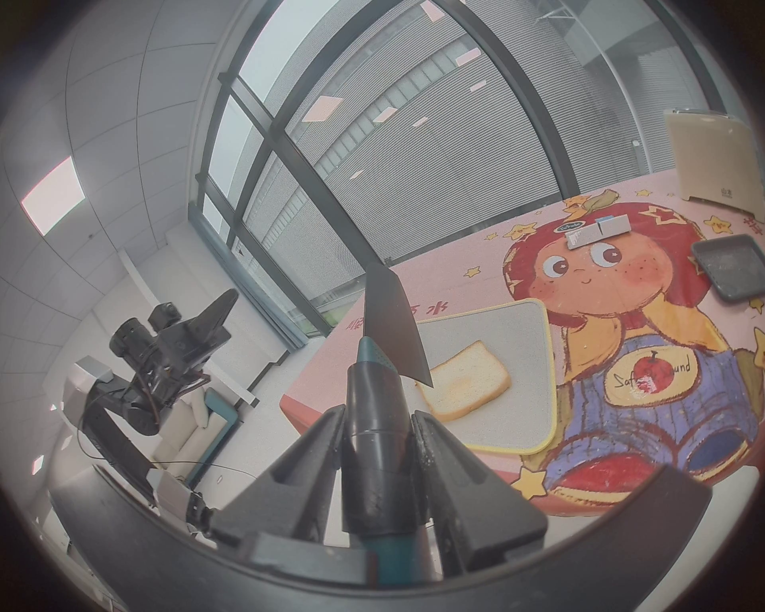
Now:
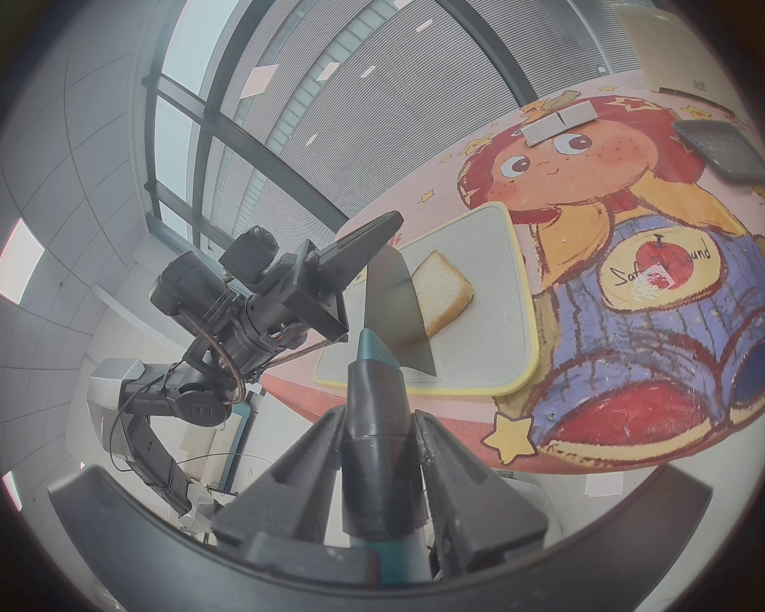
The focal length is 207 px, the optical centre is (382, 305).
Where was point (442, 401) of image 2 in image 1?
[480, 455]
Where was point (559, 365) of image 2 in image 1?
[568, 438]
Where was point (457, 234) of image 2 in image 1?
[502, 320]
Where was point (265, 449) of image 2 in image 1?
[242, 460]
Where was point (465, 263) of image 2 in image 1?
[507, 348]
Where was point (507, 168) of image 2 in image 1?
[548, 267]
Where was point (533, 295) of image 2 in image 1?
[557, 386]
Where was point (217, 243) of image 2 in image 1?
[248, 248]
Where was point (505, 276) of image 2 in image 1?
[538, 367]
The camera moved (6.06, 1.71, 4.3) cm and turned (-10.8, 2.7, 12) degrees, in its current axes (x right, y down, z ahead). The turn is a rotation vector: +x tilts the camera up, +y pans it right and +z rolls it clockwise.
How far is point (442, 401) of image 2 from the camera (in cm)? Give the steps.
Same point in image 1: (480, 455)
Lens distortion: too large to triangulate
Depth by eye ≈ 12.7 cm
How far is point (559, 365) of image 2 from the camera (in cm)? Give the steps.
Same point in image 1: (568, 438)
Lens distortion: too large to triangulate
Depth by eye ≈ 8.7 cm
